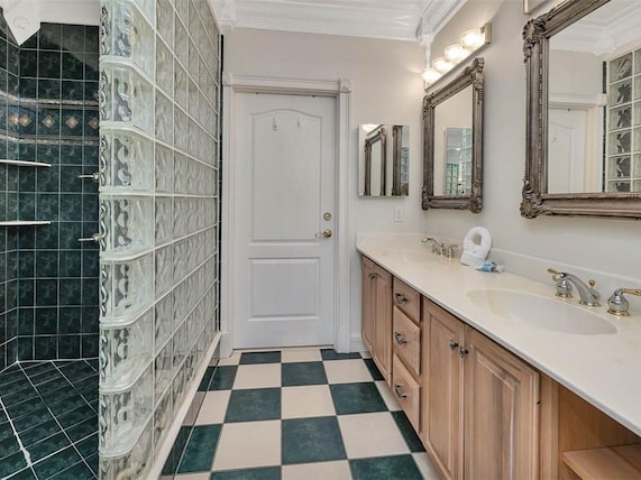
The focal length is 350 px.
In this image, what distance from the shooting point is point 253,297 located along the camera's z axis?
9.14ft

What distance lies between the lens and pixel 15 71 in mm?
2362

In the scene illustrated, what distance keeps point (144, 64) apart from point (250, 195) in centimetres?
163

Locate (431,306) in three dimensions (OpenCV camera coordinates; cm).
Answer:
(44, 26, 139)

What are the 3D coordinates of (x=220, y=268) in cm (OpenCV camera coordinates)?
(-74, 21, 262)

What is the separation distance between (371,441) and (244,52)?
103 inches

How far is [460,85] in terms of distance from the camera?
2.16 m

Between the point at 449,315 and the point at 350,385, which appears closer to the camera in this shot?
the point at 449,315

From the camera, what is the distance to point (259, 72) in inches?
102

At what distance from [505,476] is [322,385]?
1.42 metres

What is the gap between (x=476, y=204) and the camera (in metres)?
2.00

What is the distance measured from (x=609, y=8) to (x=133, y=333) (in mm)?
1902

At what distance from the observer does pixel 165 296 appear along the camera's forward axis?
1.36 metres

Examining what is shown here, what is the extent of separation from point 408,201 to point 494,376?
1.92 metres

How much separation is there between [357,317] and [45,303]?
225 cm

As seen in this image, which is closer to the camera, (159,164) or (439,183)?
(159,164)

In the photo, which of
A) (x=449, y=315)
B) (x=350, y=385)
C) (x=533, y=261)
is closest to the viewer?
(x=449, y=315)

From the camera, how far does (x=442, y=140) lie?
2409 mm

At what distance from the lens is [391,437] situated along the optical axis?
5.69ft

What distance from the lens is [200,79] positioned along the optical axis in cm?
193

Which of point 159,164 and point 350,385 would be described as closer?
point 159,164

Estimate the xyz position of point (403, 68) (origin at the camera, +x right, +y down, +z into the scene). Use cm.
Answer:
(64, -132, 272)

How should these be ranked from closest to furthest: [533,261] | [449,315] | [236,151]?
[449,315] → [533,261] → [236,151]
